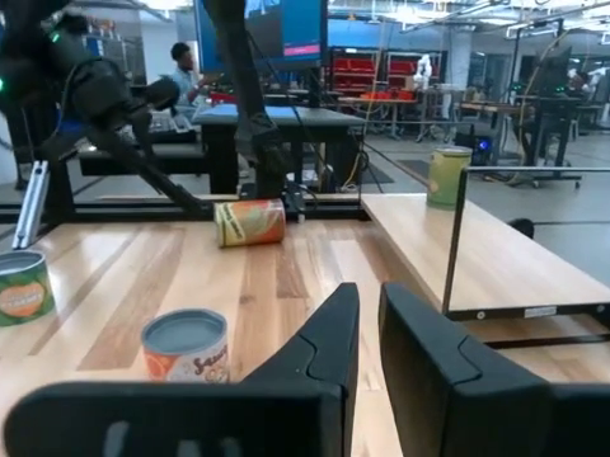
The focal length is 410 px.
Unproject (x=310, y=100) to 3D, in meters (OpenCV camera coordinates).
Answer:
(0.024, -0.487, 1.559)

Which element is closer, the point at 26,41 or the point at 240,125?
the point at 26,41

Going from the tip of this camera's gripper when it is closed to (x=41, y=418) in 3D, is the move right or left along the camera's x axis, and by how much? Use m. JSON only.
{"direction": "left", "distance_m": 0.039}

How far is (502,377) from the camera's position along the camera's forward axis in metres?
0.057

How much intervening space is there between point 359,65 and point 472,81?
1.225 m

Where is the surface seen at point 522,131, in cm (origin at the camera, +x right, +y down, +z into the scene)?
(227.3, -101.4, 410.0)

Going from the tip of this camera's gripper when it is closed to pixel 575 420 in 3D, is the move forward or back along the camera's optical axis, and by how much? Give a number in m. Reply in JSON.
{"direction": "back", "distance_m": 0.075}

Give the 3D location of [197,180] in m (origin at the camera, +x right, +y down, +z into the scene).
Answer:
(-0.306, -0.137, 1.192)

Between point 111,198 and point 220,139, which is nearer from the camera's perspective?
point 111,198

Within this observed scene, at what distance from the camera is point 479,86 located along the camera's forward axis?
163.54 inches

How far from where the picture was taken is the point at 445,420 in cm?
6.2

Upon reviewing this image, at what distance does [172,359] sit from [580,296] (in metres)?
0.411

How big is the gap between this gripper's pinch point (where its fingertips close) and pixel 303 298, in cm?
40.7

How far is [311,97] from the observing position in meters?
1.557

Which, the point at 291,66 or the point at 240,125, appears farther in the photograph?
the point at 291,66

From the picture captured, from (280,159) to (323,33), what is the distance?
524 mm

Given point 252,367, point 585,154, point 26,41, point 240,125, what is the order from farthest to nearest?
point 585,154, point 240,125, point 26,41, point 252,367

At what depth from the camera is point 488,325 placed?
450 mm

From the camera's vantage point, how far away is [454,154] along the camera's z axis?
2.205ft

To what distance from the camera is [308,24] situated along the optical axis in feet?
3.527

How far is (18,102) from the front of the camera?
517 mm

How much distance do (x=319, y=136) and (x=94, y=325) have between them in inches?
35.05

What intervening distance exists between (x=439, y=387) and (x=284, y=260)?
561mm

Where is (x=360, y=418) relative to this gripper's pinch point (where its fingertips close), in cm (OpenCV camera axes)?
(2.7, 13.4, 21.5)

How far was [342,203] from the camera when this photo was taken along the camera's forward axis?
32.88 inches

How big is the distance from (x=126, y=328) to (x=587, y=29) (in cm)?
506.1

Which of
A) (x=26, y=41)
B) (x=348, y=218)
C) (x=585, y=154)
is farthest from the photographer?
(x=585, y=154)
